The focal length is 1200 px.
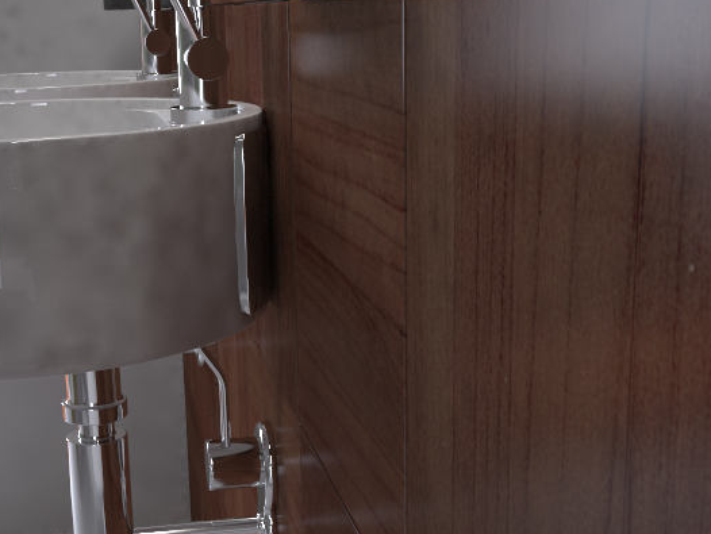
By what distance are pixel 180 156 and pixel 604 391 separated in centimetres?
55

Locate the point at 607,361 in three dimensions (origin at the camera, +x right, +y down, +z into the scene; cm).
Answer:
(7, 3, 36)

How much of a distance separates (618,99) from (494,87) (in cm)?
10

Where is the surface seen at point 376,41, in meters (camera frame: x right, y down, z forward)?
(0.01, -0.11, 0.61)

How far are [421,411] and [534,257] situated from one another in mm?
174

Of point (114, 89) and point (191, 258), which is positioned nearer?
point (191, 258)

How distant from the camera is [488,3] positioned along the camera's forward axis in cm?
45

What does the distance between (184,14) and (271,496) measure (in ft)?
1.39

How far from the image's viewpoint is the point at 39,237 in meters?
0.81

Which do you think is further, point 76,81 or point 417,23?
point 76,81

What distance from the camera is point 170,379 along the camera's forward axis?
219cm

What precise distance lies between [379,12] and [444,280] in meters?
0.16

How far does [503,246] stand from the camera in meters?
0.44

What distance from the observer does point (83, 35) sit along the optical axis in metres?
2.04

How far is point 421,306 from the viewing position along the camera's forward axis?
1.83ft

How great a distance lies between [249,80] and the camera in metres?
1.08

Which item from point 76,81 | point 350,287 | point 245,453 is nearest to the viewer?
point 350,287

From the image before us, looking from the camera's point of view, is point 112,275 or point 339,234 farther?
point 112,275

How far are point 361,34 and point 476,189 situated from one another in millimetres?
202

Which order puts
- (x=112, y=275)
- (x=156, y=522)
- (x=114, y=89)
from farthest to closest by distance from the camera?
(x=156, y=522) → (x=114, y=89) → (x=112, y=275)

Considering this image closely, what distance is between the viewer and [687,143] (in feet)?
1.01

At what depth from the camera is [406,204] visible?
1.89 ft

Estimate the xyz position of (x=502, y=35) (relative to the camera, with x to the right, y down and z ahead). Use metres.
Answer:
(0.05, -0.08, 0.43)
